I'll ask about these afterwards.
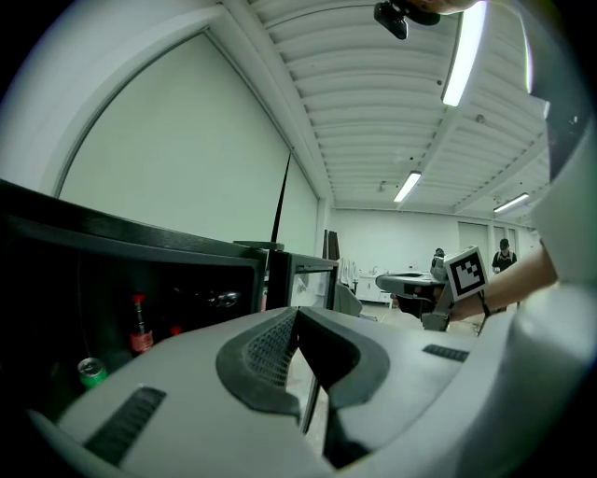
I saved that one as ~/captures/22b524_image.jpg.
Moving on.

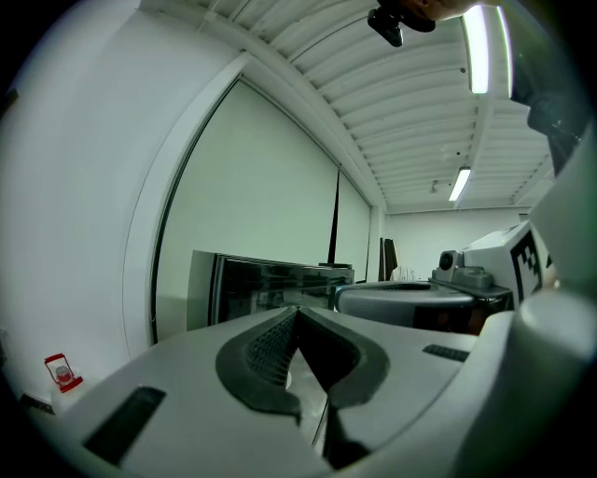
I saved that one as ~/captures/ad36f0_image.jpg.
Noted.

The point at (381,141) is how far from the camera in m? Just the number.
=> 1.70
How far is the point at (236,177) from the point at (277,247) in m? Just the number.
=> 0.63
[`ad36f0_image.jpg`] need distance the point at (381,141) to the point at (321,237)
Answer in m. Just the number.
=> 1.75
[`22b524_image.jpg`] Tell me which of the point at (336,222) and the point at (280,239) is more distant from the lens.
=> point at (336,222)
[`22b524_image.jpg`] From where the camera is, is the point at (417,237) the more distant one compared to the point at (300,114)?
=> yep
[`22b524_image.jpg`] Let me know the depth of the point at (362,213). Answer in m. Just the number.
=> 3.91
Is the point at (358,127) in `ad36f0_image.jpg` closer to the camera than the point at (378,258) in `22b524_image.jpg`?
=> yep
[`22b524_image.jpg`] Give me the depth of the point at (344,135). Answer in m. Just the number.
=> 1.81
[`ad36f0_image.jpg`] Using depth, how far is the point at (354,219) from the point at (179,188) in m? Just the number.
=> 2.36
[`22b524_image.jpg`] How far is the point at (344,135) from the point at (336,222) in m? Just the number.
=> 2.56
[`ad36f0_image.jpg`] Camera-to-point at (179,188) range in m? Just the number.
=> 0.63
